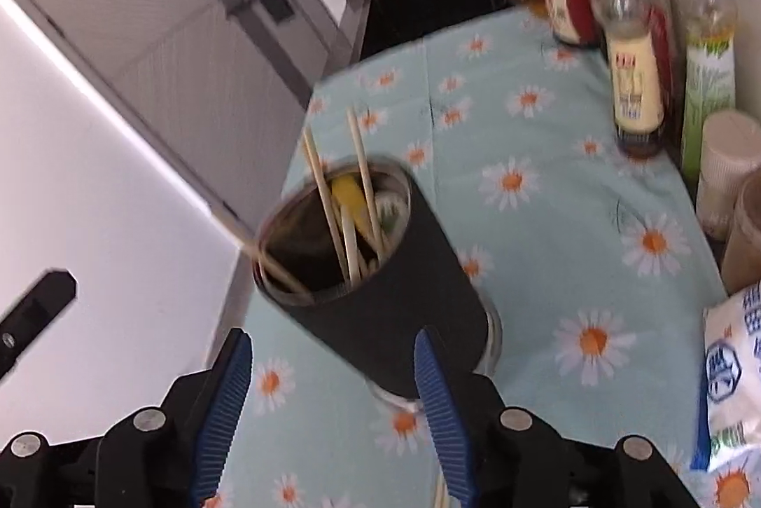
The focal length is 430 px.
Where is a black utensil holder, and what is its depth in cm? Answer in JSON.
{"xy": [418, 288], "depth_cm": 22.2}
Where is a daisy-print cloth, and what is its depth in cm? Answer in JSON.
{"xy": [589, 253], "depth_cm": 30.7}
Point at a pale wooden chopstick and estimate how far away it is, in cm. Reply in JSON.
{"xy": [320, 177], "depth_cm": 27.4}
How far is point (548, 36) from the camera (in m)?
0.511
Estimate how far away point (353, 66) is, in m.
0.761
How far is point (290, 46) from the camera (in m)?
1.260
